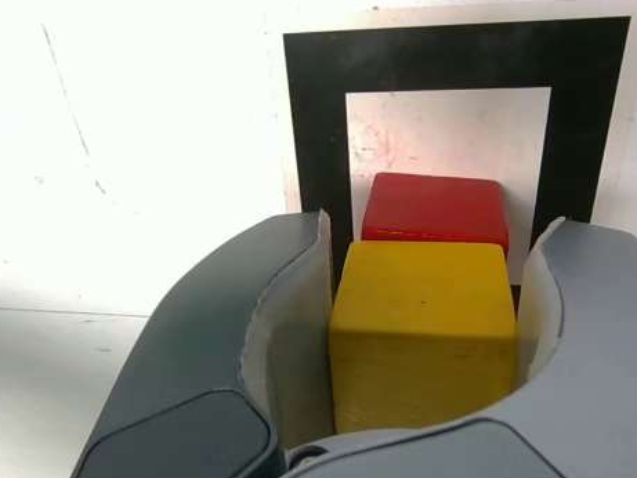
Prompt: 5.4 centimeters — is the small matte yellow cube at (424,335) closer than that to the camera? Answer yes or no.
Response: No.

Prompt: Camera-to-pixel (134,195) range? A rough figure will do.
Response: 20 centimeters.

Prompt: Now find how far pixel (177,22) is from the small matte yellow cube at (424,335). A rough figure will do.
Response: 12 centimeters.

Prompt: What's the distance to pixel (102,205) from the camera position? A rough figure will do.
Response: 21 centimeters.

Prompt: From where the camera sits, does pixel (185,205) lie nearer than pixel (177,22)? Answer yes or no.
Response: No.

